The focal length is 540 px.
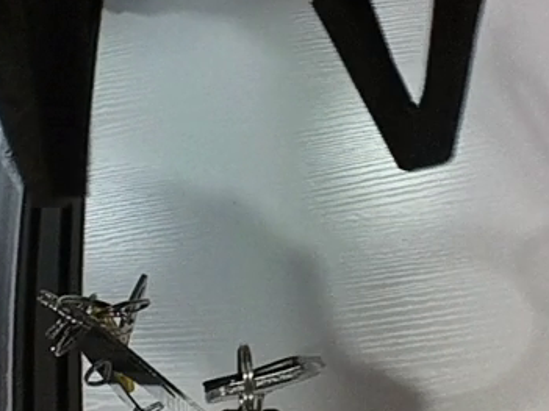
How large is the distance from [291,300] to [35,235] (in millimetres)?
204

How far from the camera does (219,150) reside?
0.383m

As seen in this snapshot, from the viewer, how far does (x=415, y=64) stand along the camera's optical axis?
38.1 centimetres

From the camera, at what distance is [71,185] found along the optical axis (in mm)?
61

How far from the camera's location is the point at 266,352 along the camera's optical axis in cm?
32.7

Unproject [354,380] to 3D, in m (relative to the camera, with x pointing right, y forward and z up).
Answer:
(0.048, 0.311, -0.106)

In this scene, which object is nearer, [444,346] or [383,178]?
[444,346]

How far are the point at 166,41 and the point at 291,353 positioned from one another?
0.894 feet

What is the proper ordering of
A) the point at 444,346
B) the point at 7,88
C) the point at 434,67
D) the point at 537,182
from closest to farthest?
1. the point at 7,88
2. the point at 434,67
3. the point at 444,346
4. the point at 537,182

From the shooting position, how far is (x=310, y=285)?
1.106 feet

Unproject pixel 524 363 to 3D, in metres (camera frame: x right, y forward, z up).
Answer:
(0.152, 0.295, -0.098)

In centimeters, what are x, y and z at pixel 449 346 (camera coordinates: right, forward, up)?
(10.6, 30.8, -8.6)

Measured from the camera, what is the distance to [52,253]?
378 millimetres

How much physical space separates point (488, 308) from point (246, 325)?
0.152m

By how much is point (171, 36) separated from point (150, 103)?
67 millimetres

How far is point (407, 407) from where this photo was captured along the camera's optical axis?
30.0 centimetres

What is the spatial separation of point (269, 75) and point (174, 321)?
0.194m

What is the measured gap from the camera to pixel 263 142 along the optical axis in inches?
14.94

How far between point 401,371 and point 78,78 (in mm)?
293

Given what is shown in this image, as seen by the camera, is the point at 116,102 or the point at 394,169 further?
the point at 116,102

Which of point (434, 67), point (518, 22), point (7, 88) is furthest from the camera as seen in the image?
point (518, 22)

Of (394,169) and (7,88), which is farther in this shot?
(394,169)

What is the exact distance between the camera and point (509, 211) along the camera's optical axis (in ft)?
1.081
